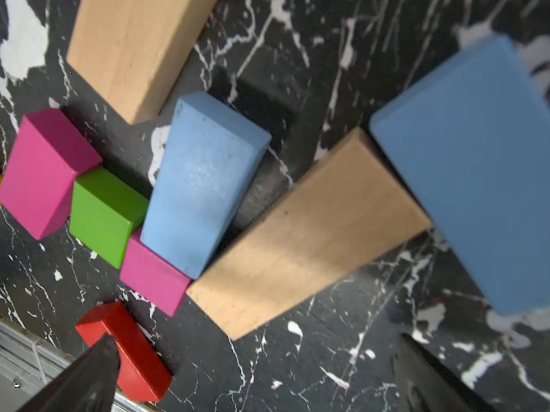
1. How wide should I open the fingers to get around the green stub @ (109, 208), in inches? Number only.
1.2
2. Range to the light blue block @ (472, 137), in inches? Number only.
2.4
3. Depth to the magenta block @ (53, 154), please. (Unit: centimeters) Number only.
11.3
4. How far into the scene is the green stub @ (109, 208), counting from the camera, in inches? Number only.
4.5
